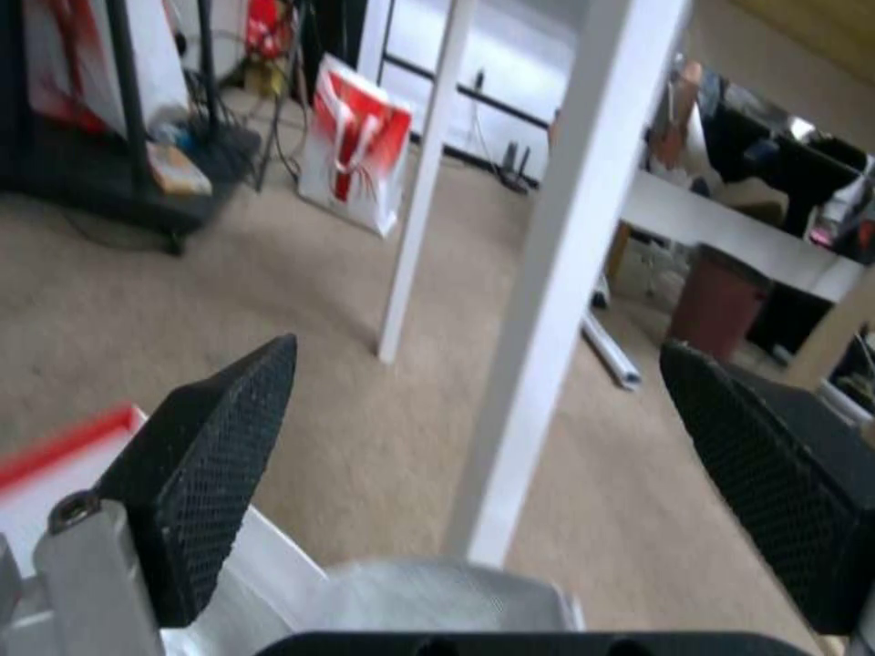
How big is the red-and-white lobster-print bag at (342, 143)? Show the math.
Real size ≈ 29.5 cm
Edge pixels: (306, 136), (405, 155)
Size in pixels = √((405 - 306)² + (155 - 136)²) = 101 px
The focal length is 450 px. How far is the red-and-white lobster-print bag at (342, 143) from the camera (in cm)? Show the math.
Depth = focal length × real size / size in pixels = 450 × 29.5 / 101 = 131.4 cm
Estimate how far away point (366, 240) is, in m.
1.285
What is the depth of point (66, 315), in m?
0.657
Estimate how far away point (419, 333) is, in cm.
96.7
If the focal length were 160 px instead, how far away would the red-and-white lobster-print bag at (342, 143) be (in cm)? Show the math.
Depth = focal length × real size / size in pixels = 160 × 29.5 / 101 = 46.7 cm
